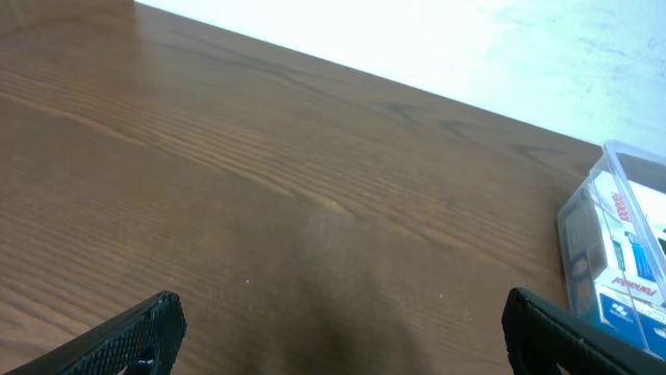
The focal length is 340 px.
how far sideways is the box @ (611, 218) from the tool tip
Answer in cm.
Answer: Right: 25.6 centimeters.
If I'm looking through this camera, how far away is the box @ (611, 218)? Answer in cm.
Answer: 31.1 centimeters.
